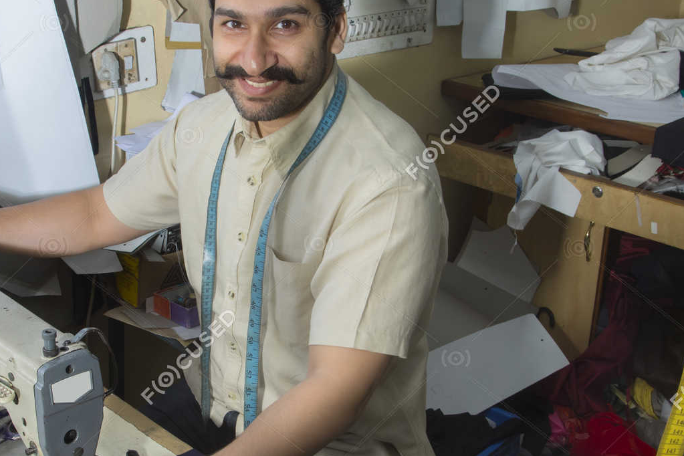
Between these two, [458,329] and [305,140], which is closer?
[305,140]

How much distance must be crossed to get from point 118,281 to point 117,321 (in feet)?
0.33

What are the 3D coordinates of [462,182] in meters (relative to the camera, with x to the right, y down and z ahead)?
(0.40, -0.15, 3.00)

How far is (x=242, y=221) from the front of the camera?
1.59 meters

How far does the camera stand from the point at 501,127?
2.95 meters

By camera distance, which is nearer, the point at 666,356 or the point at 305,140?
the point at 305,140

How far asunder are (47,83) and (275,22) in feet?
1.90

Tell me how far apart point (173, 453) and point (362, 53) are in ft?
4.92

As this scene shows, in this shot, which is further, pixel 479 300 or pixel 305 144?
pixel 479 300

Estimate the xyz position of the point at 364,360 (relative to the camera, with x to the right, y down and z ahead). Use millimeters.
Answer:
(34, 208, 1363)

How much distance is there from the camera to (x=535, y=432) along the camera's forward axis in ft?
8.65

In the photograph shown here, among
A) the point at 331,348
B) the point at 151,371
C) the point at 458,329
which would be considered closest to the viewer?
the point at 331,348

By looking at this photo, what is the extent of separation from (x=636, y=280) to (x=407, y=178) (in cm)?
157

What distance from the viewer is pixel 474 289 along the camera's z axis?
115 inches

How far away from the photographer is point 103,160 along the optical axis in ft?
6.73

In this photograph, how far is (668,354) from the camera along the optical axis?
2837mm

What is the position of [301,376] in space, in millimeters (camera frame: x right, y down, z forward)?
(-75, 276, 1600)

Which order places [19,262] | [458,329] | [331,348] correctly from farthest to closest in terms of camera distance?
[458,329] > [19,262] > [331,348]

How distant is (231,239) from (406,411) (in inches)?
17.8

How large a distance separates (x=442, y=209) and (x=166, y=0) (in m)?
0.90

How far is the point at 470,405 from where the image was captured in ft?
8.19

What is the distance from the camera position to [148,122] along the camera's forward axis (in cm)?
211

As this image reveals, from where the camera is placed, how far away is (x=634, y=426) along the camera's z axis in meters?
2.69
